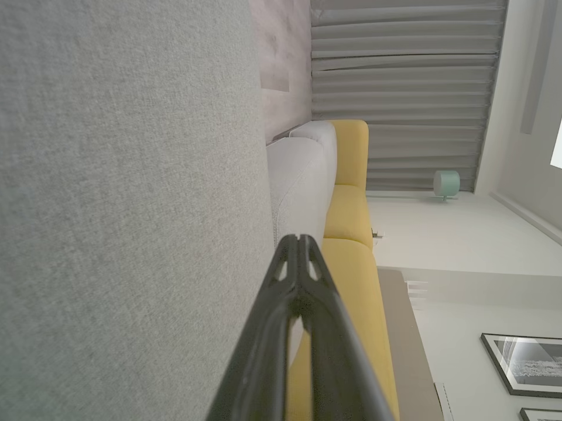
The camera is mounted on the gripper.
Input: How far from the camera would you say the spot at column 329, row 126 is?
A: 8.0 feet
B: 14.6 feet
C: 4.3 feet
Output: A
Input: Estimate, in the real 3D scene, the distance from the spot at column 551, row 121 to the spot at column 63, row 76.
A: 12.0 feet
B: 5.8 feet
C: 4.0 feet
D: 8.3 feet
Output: A
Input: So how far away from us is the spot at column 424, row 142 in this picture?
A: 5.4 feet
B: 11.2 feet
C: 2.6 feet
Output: B
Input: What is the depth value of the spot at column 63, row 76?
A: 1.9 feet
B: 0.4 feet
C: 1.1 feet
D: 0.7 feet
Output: B
